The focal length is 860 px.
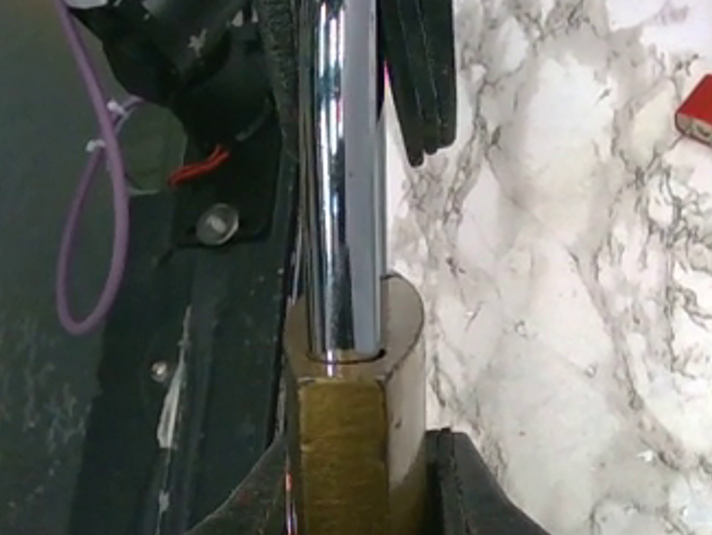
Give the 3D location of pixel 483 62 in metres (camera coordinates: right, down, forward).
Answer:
(0.082, -0.130, 0.553)

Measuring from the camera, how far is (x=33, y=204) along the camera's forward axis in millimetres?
649

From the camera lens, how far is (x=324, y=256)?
0.092 m

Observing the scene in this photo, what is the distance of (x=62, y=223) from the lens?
627mm

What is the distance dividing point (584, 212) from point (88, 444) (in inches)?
12.85

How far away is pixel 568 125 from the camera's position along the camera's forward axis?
0.506 metres

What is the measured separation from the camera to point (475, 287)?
18.84 inches

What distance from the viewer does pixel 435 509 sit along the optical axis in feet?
0.378

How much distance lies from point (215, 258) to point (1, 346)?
16.5cm

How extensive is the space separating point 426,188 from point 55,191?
28.8 centimetres

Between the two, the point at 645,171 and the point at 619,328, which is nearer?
the point at 619,328

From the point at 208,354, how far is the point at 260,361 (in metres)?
0.036

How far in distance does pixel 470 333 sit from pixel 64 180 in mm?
343

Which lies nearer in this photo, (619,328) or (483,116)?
(619,328)

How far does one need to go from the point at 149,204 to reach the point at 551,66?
283 mm

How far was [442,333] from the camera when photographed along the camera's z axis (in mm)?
474

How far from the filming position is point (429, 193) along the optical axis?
1.710ft

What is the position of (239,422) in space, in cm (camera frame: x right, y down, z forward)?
(-6.7, 9.0, 49.7)

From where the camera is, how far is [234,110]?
1.840 feet

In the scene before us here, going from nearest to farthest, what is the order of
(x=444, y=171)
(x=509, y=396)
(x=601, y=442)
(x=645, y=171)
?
(x=601, y=442) → (x=509, y=396) → (x=645, y=171) → (x=444, y=171)

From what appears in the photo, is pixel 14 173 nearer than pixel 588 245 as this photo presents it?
No

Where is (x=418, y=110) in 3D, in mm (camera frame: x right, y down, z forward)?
(9, -21, 119)

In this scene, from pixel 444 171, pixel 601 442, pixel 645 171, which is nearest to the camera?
pixel 601 442
